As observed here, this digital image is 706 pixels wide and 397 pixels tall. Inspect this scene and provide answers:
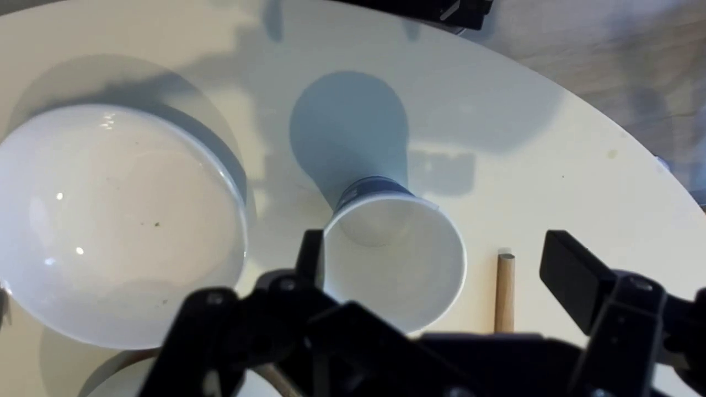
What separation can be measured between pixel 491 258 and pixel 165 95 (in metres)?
0.297

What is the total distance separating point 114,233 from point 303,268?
0.265 meters

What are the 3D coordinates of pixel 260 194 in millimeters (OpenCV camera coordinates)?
(-78, -4, 330)

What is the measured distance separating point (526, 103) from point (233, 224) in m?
0.250

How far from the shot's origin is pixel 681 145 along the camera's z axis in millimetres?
1163

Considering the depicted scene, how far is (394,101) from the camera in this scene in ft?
1.027

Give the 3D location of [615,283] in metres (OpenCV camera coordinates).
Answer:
(0.076, 0.024, 0.119)

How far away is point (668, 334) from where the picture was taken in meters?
0.112

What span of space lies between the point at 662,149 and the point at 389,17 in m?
1.218

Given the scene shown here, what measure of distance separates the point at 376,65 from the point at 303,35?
0.058 metres

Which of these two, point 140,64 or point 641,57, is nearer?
point 140,64

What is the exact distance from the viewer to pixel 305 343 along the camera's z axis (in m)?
0.099

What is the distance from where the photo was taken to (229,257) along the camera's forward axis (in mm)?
323

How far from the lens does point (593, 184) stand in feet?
1.116

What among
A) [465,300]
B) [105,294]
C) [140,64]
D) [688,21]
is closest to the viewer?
[140,64]

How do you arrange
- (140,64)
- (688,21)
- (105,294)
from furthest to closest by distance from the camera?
(688,21) → (105,294) → (140,64)

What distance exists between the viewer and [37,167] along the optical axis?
0.287 metres

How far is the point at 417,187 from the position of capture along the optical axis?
13.14 inches

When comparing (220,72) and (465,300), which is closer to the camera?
(220,72)

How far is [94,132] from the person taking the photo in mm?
290

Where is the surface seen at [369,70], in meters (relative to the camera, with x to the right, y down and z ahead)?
(0.010, -0.098, 0.306)

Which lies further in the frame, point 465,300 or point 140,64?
point 465,300

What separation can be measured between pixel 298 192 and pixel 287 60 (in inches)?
4.00
